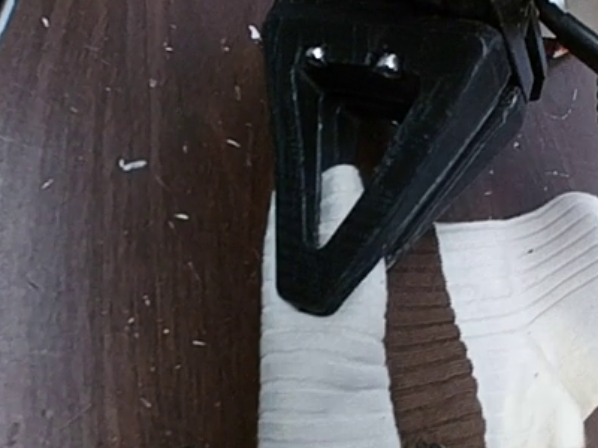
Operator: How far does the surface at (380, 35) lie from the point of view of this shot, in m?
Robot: I'd estimate 0.113m.
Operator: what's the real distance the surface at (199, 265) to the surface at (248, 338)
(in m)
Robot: Around 0.025m.
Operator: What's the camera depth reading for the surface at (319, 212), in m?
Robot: 0.127m, roughly.
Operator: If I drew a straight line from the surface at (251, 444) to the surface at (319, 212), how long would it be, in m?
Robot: Best guess: 0.063m.
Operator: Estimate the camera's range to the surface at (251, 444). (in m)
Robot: Roughly 0.125m from the viewpoint.
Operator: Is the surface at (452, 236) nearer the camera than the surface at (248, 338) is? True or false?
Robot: false
